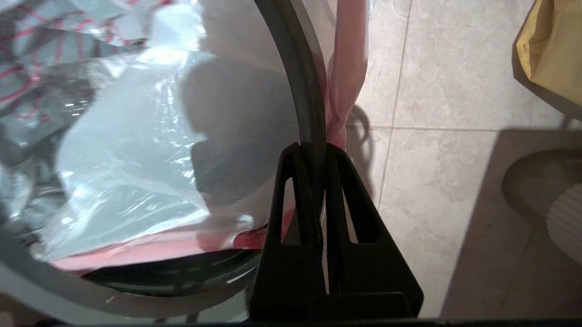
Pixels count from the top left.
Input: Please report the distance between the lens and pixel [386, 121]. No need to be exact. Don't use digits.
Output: Four hundred sixty-three millimetres.
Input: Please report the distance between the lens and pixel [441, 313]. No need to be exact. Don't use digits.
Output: Six hundred thirty-eight millimetres.
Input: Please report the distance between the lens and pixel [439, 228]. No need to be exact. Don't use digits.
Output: Five hundred forty-five millimetres.
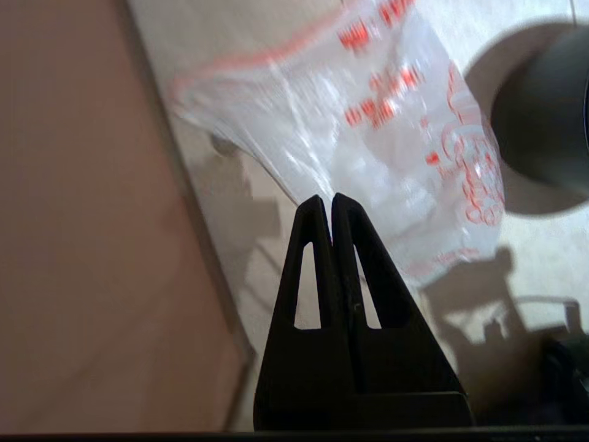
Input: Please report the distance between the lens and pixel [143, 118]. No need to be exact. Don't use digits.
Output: Five hundred thirty-eight millimetres.
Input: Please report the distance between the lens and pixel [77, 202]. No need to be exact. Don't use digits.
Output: Three hundred fifty-seven millimetres.
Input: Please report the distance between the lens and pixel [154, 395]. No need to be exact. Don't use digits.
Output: Three hundred eighty-six millimetres.
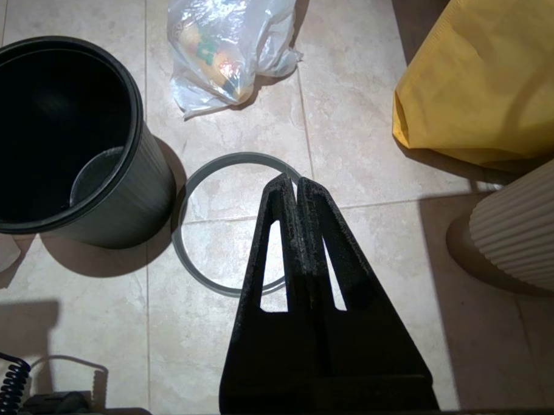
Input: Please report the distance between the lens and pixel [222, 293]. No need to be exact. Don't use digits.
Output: Six hundred sixty-three millimetres.
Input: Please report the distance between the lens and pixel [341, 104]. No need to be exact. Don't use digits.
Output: Seven hundred fifty-two millimetres.
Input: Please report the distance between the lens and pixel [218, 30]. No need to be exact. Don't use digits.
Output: Seven hundred twelve millimetres.
